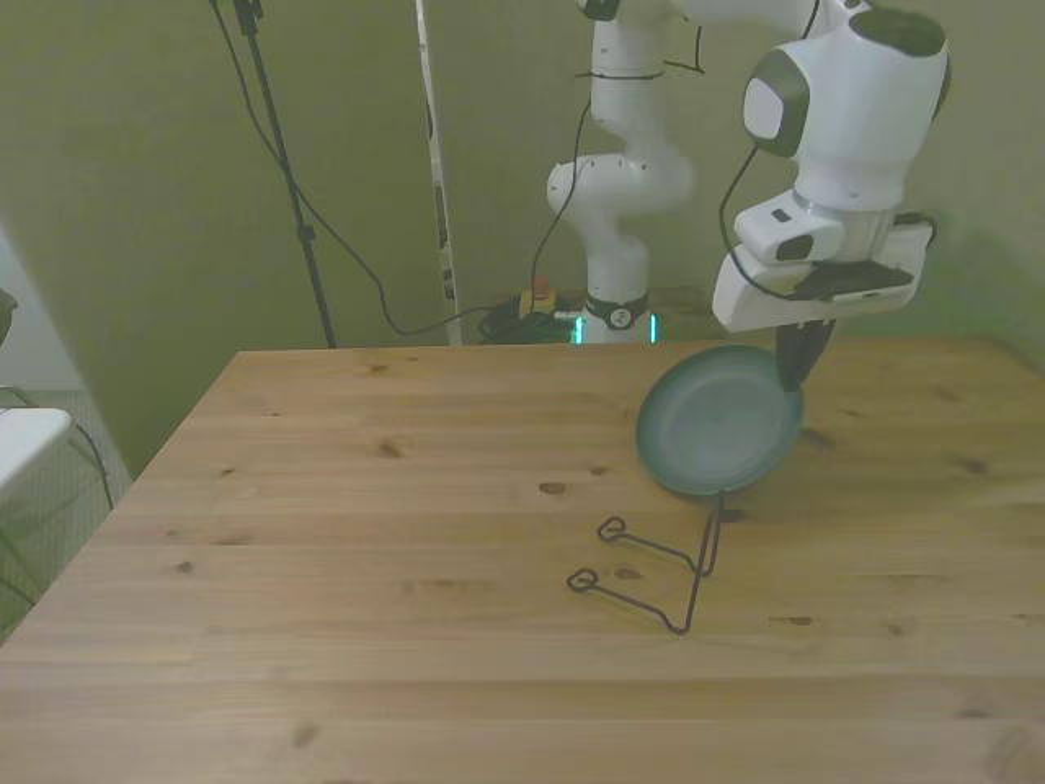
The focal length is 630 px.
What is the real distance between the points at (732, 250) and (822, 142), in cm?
11.4
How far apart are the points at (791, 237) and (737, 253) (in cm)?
5.4
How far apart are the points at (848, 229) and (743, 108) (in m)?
0.158
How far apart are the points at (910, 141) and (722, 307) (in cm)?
19.2
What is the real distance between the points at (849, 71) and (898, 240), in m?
0.176
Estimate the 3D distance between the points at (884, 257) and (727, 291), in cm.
14.5
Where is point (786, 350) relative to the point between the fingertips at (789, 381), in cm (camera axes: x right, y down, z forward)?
-1.9, -3.1, -3.7
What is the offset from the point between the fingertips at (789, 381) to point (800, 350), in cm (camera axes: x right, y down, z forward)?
-0.6, -3.1, -4.2
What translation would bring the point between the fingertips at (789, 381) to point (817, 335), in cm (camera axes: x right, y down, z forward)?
0.6, -4.5, -5.1
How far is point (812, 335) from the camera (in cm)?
63.5
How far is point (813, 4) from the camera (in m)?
0.638
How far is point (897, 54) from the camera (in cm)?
44.7
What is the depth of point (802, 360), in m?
0.657
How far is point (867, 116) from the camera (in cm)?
47.1
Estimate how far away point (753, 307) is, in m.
0.588
